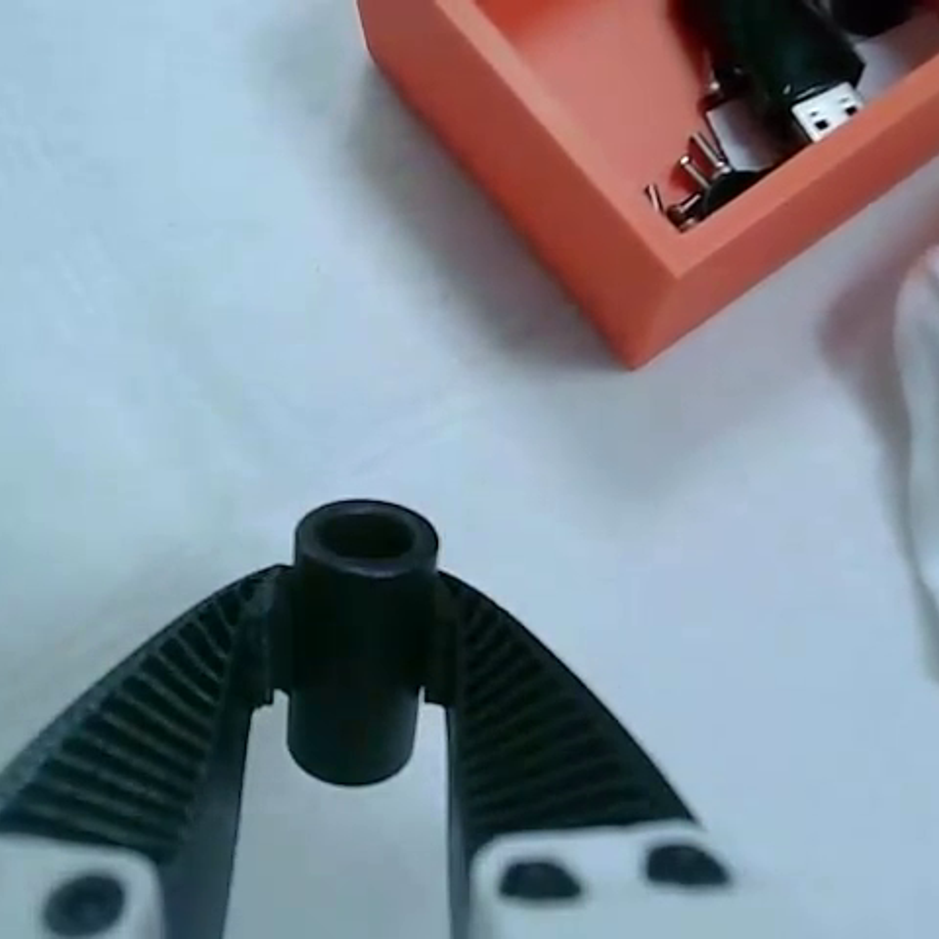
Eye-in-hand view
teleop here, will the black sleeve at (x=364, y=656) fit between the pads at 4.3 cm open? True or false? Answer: True
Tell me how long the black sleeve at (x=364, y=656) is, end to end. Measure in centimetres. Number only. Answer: 4.3
